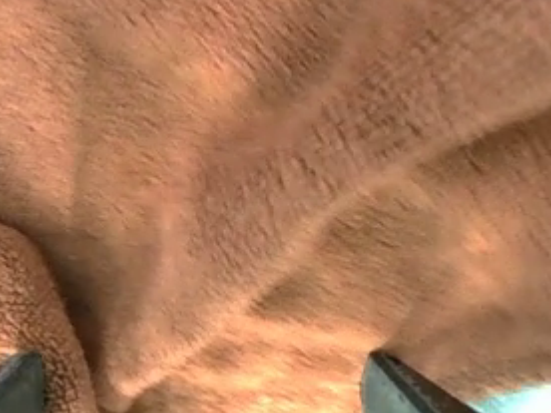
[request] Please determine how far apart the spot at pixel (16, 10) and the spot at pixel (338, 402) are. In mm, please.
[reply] Roughly 97 millimetres in a straight line.
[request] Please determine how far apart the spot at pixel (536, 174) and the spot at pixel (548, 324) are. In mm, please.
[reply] Roughly 29 millimetres in a straight line.
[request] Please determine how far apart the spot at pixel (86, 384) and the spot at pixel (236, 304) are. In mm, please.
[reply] Roughly 42 millimetres in a straight line.
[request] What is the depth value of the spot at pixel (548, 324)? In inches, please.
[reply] Somewhere near 5.0 inches.
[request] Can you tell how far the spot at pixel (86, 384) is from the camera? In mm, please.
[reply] 152 millimetres.
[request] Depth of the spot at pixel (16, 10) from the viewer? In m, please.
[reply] Roughly 0.123 metres.
